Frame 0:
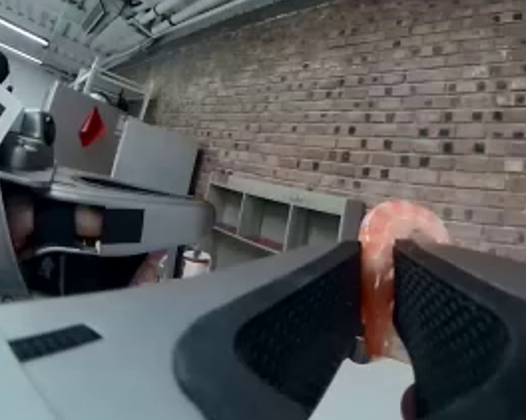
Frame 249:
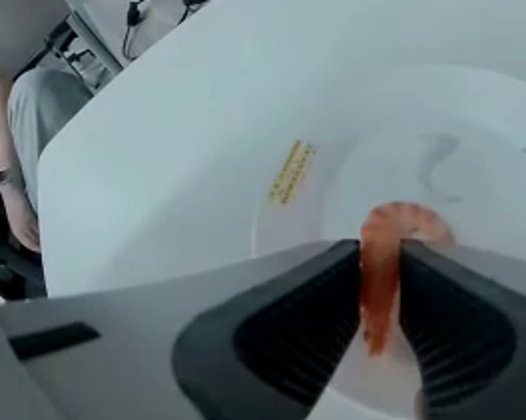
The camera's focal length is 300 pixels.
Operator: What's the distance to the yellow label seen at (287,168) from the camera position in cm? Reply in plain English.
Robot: Roughly 14.2 centimeters from the viewpoint.
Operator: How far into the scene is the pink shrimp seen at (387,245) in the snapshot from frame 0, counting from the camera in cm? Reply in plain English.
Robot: I'd estimate 11.8 centimeters.
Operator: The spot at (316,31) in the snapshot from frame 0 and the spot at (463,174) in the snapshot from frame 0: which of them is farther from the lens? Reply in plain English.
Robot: The spot at (316,31) in the snapshot from frame 0, I'd say.
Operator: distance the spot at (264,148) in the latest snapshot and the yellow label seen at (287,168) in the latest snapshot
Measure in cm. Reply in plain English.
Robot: Around 3.5 centimeters.
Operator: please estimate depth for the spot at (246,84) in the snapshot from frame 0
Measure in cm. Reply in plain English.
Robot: Maybe 178.2 centimeters.
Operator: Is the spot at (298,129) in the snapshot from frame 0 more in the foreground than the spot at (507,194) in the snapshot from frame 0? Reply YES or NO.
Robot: NO
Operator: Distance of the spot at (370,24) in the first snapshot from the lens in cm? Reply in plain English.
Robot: Somewhere near 114.6 centimeters.
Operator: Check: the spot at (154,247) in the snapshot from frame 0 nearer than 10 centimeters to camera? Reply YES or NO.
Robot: NO
